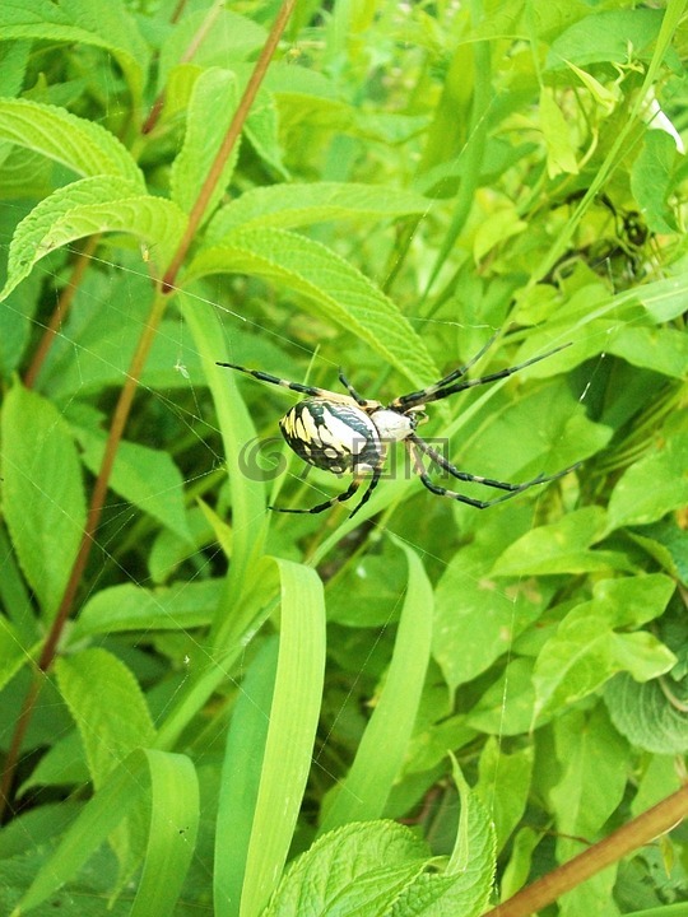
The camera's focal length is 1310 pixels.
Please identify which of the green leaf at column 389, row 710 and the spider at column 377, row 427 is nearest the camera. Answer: Looks like the green leaf.
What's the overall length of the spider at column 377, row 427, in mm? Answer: 82 mm or so.
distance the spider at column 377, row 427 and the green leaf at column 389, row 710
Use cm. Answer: roughly 8.3 cm
